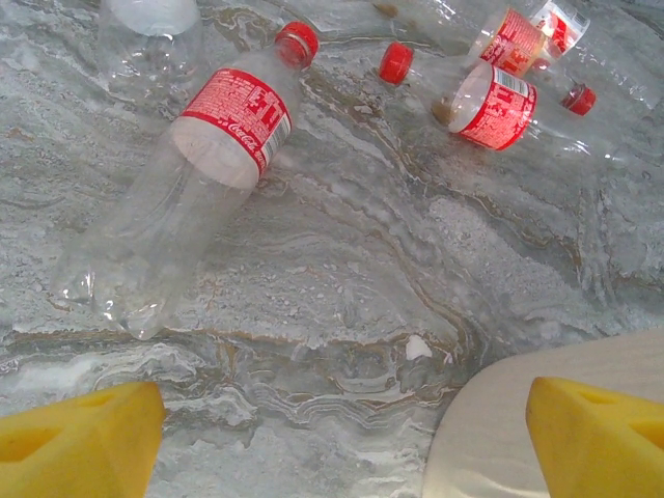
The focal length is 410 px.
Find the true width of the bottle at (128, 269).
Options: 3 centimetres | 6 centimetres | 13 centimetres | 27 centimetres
6 centimetres
